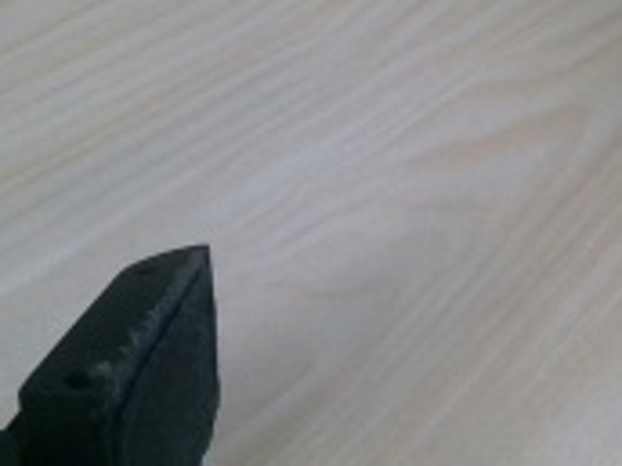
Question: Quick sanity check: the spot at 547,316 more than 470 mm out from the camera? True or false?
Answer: false

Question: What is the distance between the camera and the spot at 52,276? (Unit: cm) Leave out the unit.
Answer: 19.9

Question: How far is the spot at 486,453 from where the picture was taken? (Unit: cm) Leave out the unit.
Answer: 19.6

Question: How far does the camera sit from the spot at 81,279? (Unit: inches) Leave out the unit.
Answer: 7.9

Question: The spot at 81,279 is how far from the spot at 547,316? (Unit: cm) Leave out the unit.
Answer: 12.5

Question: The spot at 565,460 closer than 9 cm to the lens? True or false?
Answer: false

